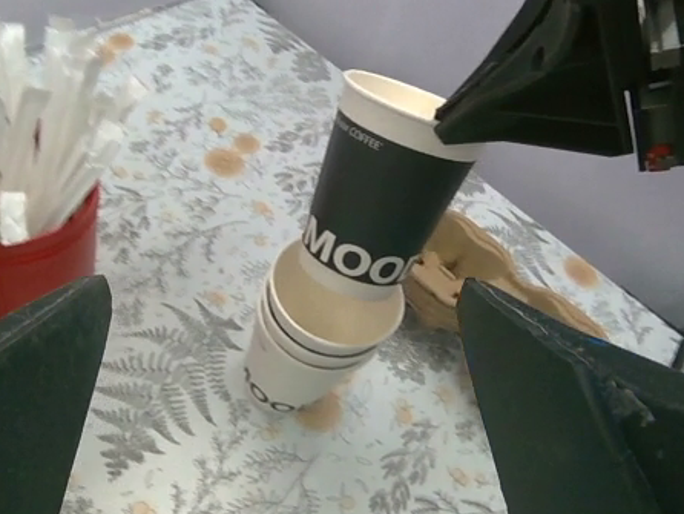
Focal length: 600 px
Q: Say how much deeper pixel column 232, row 362 sits than pixel column 414, row 221.
(1) 33.0 centimetres
(2) 17.6 centimetres
(3) 9.4 centimetres
A: 2
Q: Which object lies further away from the lens, pixel column 192, row 382 or pixel column 543, row 411?
(1) pixel column 192, row 382
(2) pixel column 543, row 411
A: 1
Q: At what distance from the camera does pixel column 442, row 28 appear?
(1) 48.5 centimetres
(2) 71.0 centimetres
A: 2
Q: Work out how far pixel column 569, row 71 is from the camera's viewpoint.
(1) 21.1 centimetres
(2) 14.2 centimetres
(3) 31.2 centimetres
A: 1
Q: Has pixel column 101, row 120 got more than 10 centimetres of space between it and the camera?
(1) Yes
(2) No
A: 1
Q: Find the distance between pixel column 569, row 71 and pixel column 192, row 382.
(1) 76.5 centimetres
(2) 111.4 centimetres
(3) 52.5 centimetres
(4) 36.1 centimetres
A: 4
